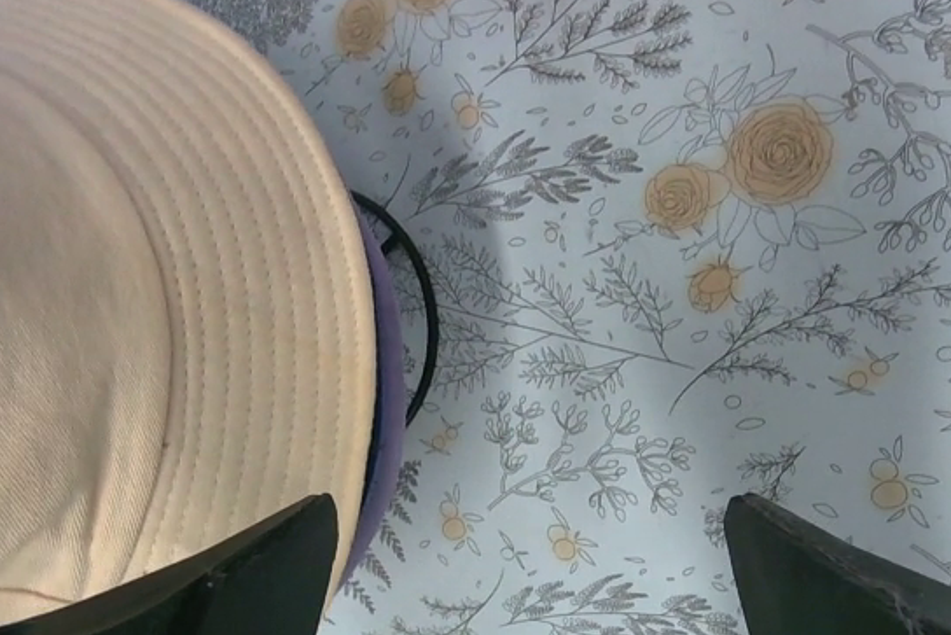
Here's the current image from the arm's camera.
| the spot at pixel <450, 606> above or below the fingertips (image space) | below |
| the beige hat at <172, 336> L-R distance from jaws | left: 10.4 cm |
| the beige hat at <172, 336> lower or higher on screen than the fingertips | higher |
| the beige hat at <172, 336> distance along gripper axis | 6.2 cm |
